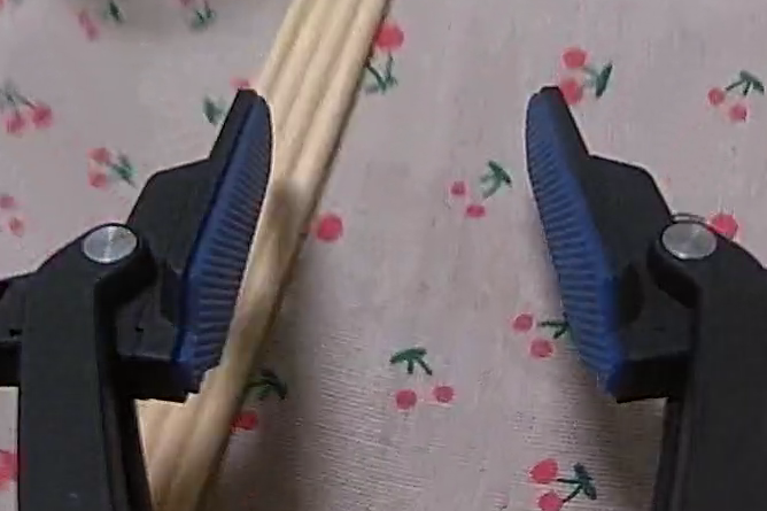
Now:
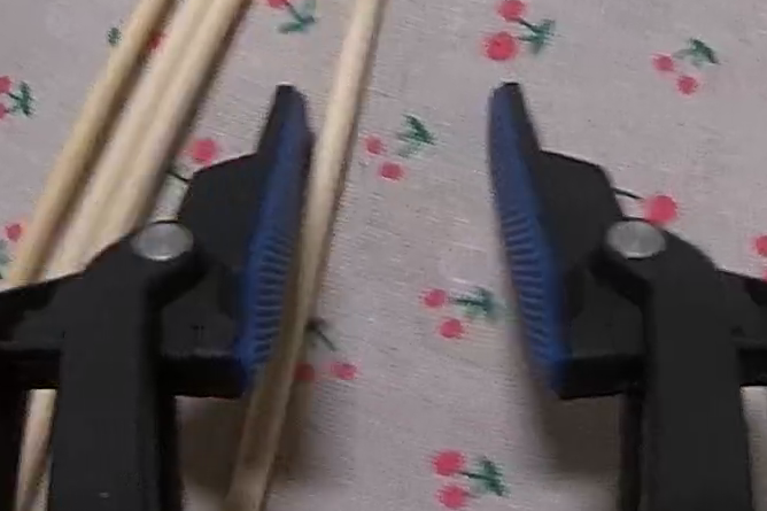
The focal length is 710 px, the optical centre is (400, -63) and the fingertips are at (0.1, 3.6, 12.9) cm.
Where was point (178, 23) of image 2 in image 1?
[275, 95]
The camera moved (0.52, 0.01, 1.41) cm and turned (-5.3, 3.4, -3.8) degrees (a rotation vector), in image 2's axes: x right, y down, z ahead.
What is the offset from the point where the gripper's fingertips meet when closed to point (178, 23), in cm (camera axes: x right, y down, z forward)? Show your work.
Same point in image 1: (275, 95)
Lens distortion: too large to triangulate
Depth by eye: about 13.9 cm
Right of the camera: about -4.5 cm
Down from the camera: about 1.8 cm
Offset = (right, down, depth) - fingertips = (-4.5, 1.8, 13.9) - (0.1, 3.6, 12.9) = (-4.6, -1.8, 1.0) cm
Between the fingers? maybe
